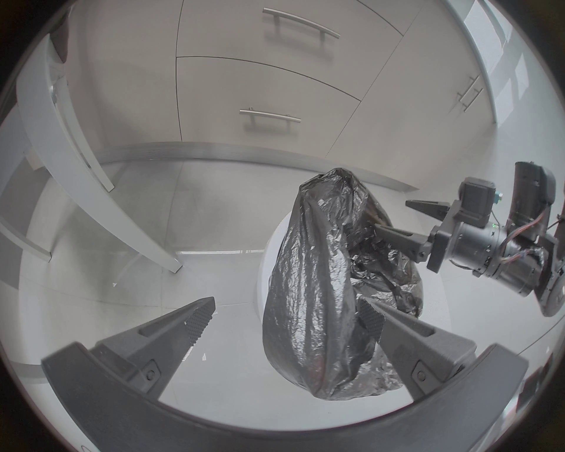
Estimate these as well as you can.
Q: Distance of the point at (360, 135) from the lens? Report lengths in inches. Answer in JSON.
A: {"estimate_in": 17}
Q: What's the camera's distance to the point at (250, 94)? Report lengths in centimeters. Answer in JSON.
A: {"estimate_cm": 28}
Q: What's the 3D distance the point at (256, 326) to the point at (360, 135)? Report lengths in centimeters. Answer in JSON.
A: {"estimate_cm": 62}
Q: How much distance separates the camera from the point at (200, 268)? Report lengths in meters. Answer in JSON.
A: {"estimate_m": 0.33}
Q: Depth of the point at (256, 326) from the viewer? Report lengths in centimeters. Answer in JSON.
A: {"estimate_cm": 30}
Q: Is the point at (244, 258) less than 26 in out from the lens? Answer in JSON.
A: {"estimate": true}
